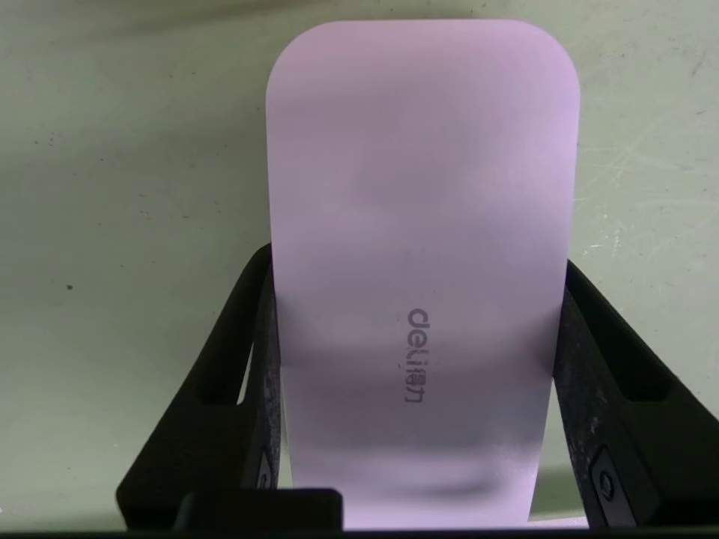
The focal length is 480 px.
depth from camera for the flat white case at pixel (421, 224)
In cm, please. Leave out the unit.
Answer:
10.3
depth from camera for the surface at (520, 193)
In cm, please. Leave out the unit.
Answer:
10.0
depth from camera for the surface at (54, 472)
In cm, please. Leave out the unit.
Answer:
15.7
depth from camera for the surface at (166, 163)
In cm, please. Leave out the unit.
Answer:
12.3
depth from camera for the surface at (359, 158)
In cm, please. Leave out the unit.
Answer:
10.0
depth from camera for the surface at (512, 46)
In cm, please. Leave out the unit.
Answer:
9.2
